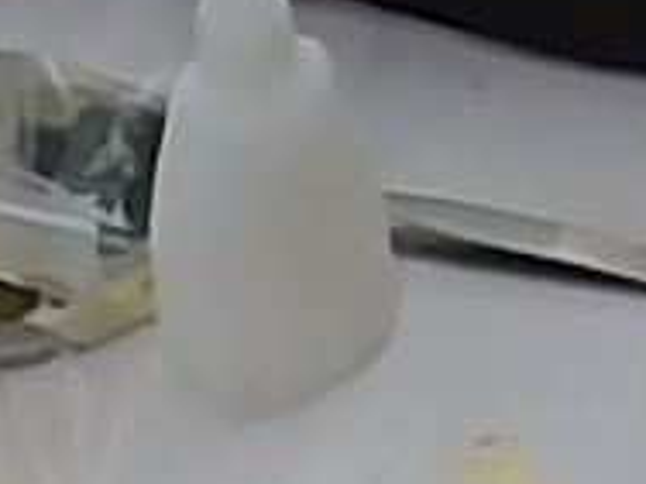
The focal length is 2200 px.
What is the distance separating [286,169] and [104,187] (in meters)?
0.053

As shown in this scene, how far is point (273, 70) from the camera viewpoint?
1.200 ft

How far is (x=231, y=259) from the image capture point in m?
0.380

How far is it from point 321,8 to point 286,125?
0.137 metres

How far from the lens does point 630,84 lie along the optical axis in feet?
1.561

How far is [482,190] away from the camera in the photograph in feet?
1.426

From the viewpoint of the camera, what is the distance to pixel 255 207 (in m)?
0.375

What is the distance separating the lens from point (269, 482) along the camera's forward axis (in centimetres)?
38.2

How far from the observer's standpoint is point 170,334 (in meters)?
0.392

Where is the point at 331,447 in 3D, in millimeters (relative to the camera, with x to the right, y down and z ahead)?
(2, 37, 392)

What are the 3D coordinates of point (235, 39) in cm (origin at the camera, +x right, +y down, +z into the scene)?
(-1.5, -3.4, 36.7)

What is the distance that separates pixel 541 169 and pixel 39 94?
102mm

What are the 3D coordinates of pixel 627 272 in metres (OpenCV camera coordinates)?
(0.058, 0.006, 0.417)

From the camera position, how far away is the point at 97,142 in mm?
447

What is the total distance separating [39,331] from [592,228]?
0.353 feet

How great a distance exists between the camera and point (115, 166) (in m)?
0.421
